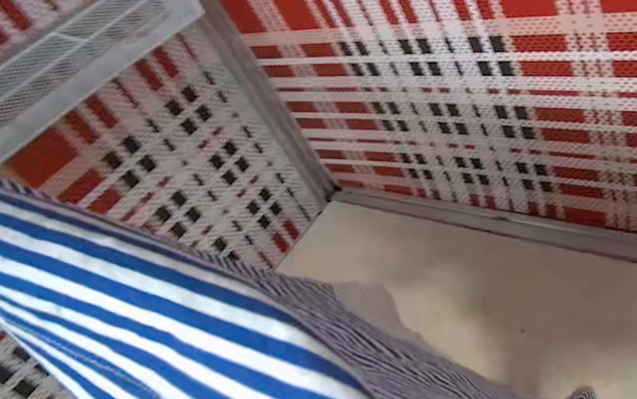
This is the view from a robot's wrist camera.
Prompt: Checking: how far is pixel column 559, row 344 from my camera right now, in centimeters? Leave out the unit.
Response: 59.7

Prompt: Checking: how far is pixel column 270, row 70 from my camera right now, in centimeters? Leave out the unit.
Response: 95.2

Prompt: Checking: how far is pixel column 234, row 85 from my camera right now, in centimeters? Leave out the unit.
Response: 98.1

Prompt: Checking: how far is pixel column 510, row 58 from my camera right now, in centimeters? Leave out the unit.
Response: 60.9

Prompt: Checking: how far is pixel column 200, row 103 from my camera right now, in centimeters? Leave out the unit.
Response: 95.3

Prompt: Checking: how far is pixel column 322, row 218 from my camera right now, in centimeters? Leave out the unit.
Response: 102.4

